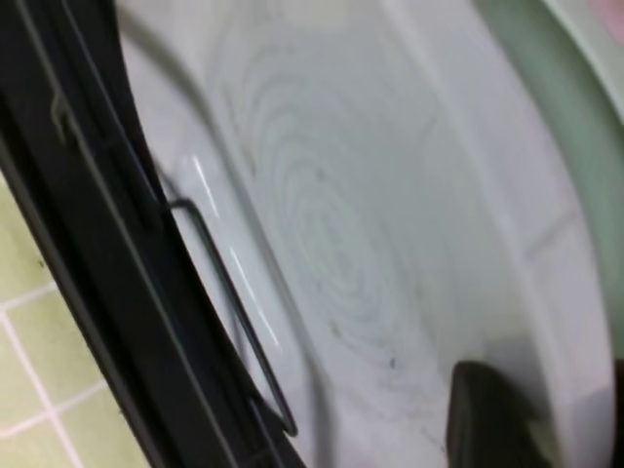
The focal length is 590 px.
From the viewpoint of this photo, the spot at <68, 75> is 24.2 centimeters away.
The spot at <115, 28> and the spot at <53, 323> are 12.5 centimeters apart.
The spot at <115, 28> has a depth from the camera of 24.6 centimeters.
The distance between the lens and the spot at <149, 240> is 25.4 centimeters.
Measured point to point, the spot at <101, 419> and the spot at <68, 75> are 14.5 centimeters apart.
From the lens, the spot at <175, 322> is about 25.9 centimeters away.
